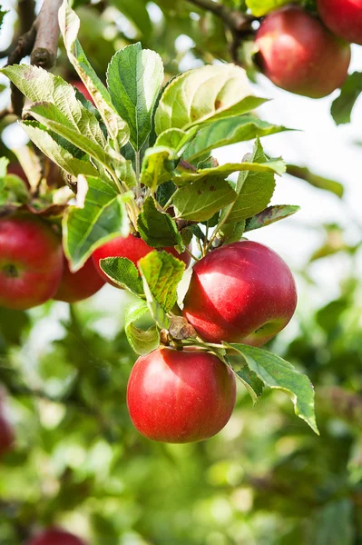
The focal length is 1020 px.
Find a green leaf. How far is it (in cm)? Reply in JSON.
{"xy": [205, 97], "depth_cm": 61.7}
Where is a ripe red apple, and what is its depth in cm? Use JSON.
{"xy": [240, 294], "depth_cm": 65.9}
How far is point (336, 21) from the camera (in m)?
0.855
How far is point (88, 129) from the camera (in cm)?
66.1
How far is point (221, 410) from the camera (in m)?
0.674
